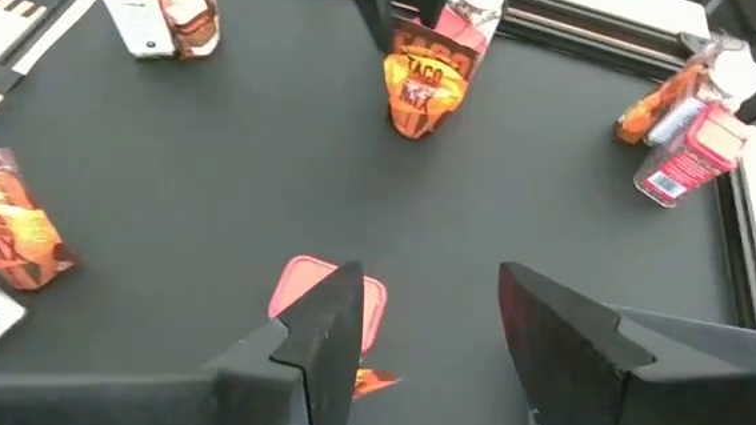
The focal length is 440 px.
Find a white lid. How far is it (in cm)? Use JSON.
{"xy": [736, 73], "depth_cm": 41.2}
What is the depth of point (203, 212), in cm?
37.1
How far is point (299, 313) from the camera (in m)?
0.076
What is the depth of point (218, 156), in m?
0.398
